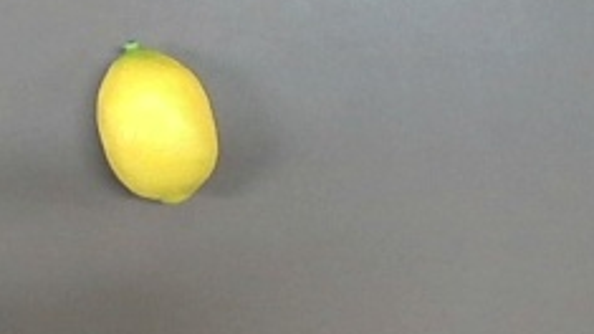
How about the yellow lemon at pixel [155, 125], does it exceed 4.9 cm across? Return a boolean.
True
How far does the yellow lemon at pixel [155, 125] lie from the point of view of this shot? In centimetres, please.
52.1
